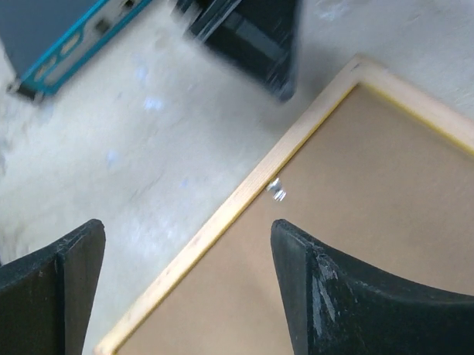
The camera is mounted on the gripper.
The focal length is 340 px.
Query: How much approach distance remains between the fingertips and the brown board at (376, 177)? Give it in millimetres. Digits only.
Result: 79
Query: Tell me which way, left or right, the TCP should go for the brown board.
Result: right
